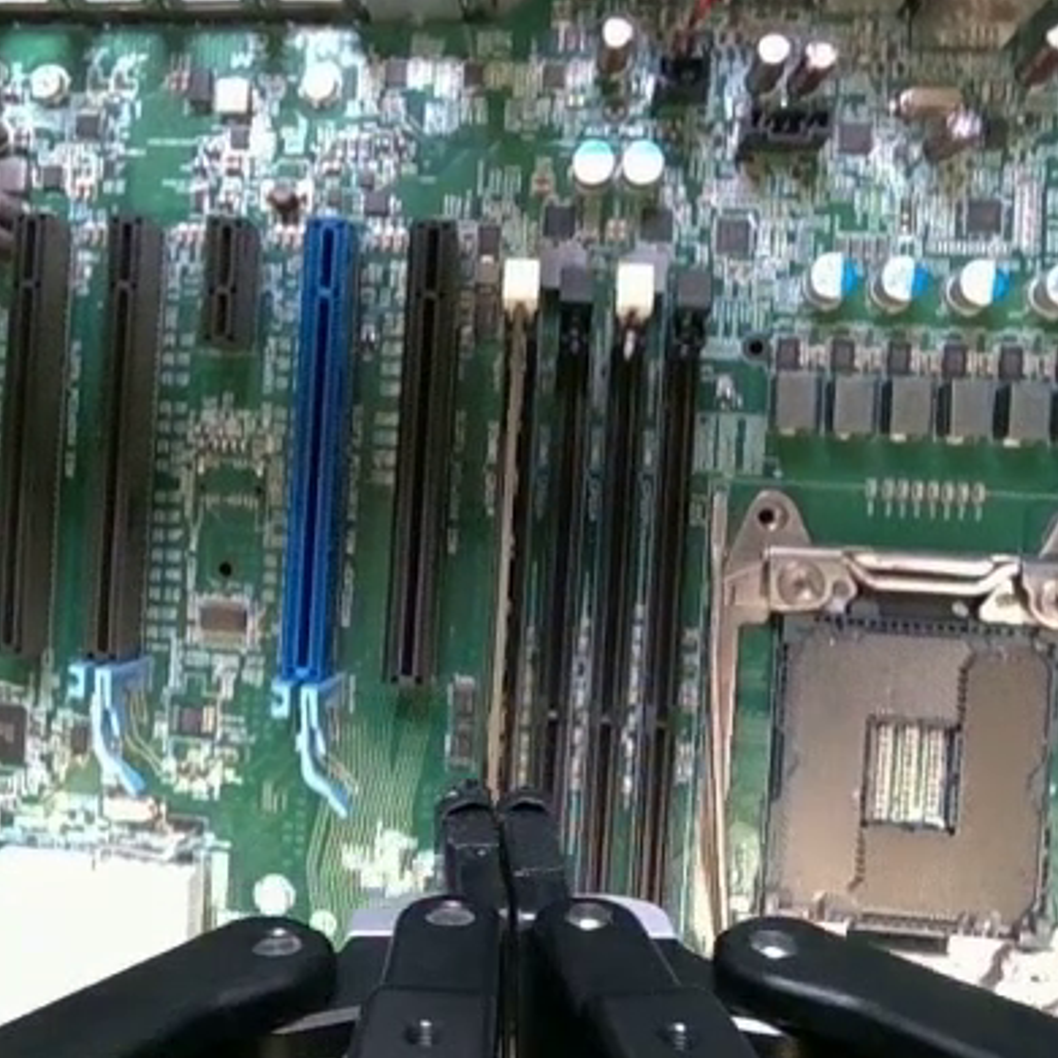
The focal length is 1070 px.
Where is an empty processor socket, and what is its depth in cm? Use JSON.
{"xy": [899, 733], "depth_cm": 20.0}
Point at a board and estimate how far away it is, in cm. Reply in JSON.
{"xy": [199, 109], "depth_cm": 21.9}
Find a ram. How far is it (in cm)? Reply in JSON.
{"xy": [516, 549], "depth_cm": 20.8}
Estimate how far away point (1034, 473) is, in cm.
19.8
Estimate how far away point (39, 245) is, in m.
0.214
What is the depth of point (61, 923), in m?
0.213
